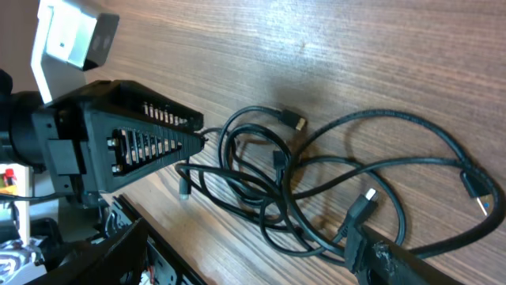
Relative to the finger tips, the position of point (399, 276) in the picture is lower.
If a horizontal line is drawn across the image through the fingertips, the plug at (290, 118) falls above it.
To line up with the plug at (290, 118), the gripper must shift right.
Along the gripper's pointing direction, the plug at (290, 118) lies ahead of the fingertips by 18.1 centimetres.
